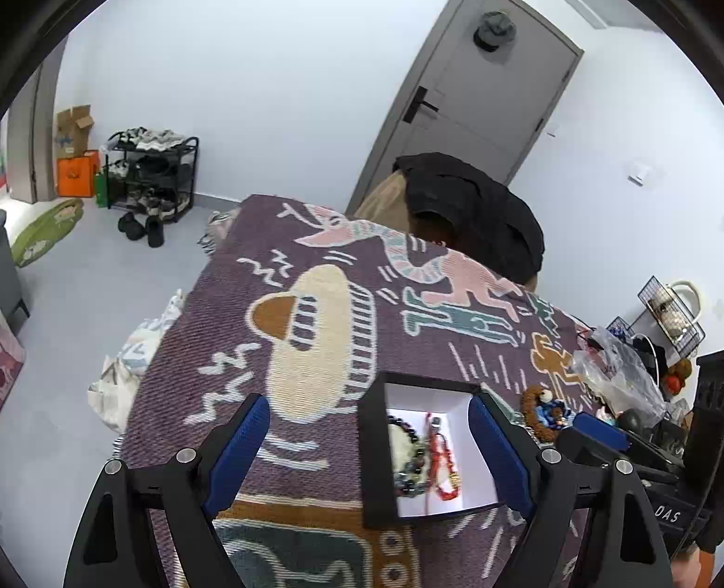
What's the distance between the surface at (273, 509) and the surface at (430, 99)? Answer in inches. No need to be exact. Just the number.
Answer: 69
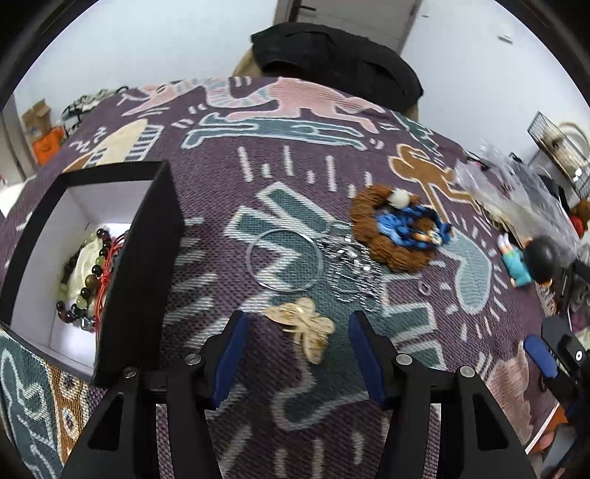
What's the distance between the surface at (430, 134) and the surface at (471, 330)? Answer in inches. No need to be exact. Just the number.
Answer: 16
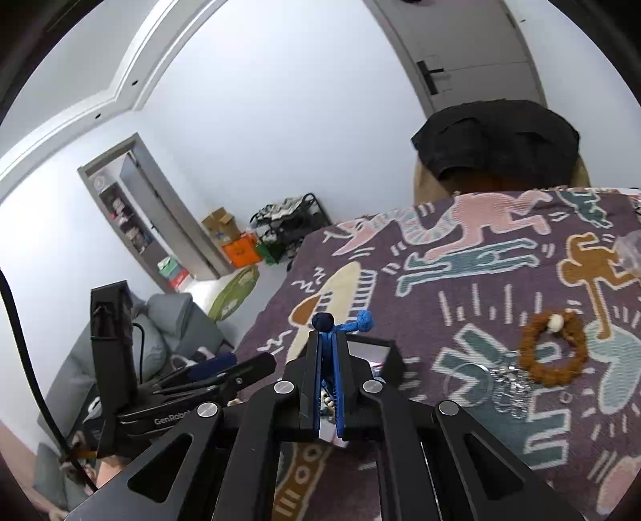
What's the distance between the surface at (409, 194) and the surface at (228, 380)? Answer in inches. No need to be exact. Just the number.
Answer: 71
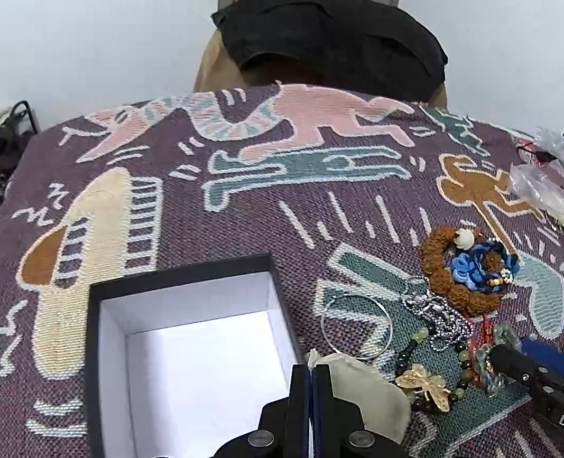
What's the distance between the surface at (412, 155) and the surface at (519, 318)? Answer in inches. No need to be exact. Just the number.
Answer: 9
